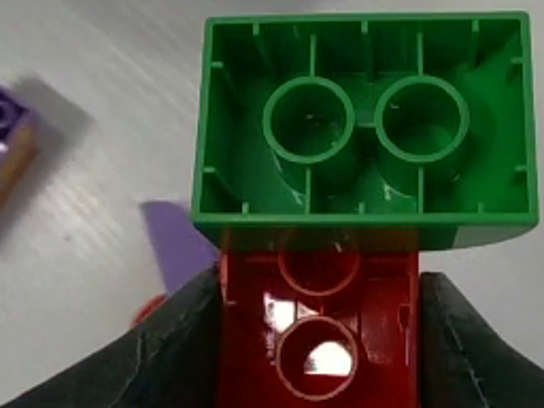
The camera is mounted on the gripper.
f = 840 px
Q1. Plotting raw top-origin pixel (x, y) centers on a standard y-up chart, which point sits nearer the chart's bottom, the green lego at pixel (370, 132) or the red lego at pixel (319, 324)?
A1. The green lego.

Q2. Would the horizontal pixel coordinate of the centre be larger than that of the green lego at pixel (370, 132)?
A2. No.

Q3. If the photo is trimmed a little at a time from the top, which of the red lego at pixel (319, 324) or the green lego at pixel (370, 132) gets cut off first?
A3. The green lego.

